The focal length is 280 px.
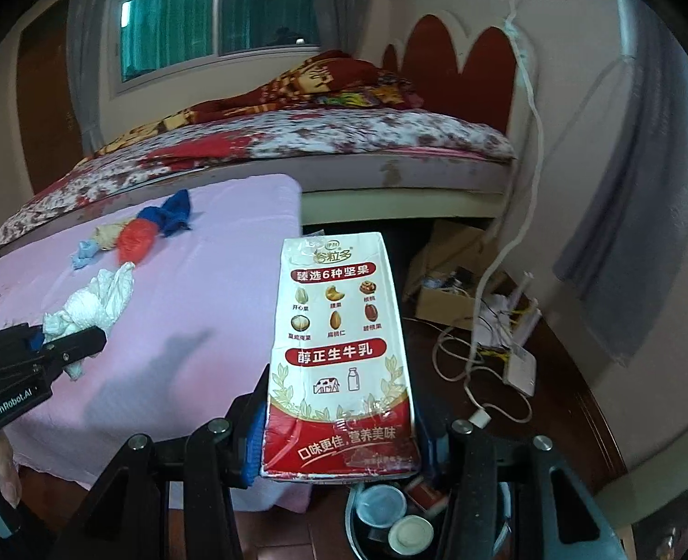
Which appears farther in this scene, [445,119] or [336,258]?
[445,119]

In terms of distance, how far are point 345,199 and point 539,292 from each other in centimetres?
69.1

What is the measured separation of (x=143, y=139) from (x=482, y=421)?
1.752m

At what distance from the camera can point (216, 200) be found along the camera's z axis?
496mm

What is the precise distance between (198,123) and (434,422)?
1.530 m

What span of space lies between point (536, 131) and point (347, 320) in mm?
953

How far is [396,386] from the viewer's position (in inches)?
3.43

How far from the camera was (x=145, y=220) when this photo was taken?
344 millimetres

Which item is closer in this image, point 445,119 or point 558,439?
point 558,439

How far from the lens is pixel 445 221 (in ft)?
3.062

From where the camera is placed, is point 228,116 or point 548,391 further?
point 228,116

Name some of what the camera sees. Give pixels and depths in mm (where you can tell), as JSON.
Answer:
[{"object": "milk carton", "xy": [340, 349], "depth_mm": 98}, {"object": "dark trash bin", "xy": [359, 534]}]

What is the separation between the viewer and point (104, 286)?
146mm

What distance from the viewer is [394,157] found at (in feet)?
2.237

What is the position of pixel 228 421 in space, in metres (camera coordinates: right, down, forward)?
(-0.035, 0.043, 0.073)

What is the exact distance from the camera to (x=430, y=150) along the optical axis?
0.708 m

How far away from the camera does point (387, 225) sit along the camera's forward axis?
3.270ft

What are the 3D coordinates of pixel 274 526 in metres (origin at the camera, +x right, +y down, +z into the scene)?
(-0.141, 0.495, 0.400)
